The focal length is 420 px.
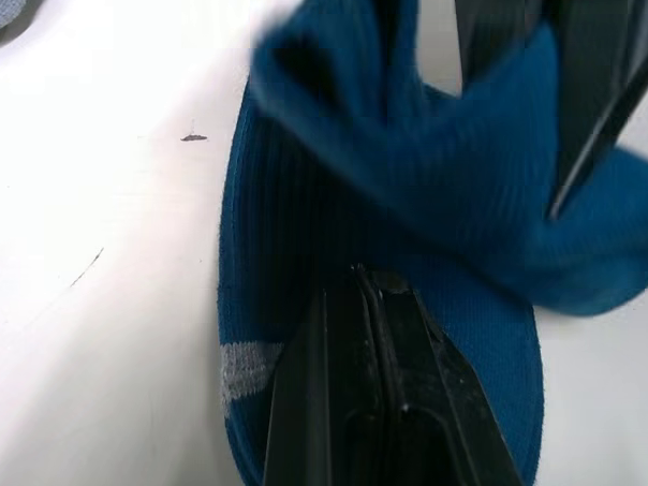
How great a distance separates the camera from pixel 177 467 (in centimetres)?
7.8

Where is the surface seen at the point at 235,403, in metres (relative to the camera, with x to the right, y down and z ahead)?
(-0.016, 0.029, 0.077)

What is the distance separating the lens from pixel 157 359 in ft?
0.287

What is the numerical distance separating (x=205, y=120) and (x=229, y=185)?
4.8 cm

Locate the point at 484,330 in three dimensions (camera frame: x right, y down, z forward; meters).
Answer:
(0.035, 0.019, 0.094)

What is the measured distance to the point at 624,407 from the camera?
94 mm

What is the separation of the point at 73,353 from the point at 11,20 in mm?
123

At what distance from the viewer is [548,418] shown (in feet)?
0.297

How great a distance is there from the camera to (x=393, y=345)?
63 millimetres

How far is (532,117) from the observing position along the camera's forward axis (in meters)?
0.061

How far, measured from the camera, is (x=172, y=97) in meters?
0.128

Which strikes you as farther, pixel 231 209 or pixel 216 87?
pixel 216 87

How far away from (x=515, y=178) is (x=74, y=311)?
0.300 feet

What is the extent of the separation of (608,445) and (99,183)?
5.24 inches

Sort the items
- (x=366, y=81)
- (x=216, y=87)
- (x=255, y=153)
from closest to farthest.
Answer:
(x=366, y=81)
(x=255, y=153)
(x=216, y=87)

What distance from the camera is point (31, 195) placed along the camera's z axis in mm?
106

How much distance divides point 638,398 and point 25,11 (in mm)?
213

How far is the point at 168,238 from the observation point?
0.336 feet

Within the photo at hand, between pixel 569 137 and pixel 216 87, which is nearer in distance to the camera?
pixel 569 137

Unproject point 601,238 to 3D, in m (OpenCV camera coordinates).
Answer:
(0.051, -0.001, 0.078)

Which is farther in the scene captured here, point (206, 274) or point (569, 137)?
point (206, 274)

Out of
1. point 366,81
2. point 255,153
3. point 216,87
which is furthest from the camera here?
point 216,87

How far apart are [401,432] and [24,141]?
12.2 cm
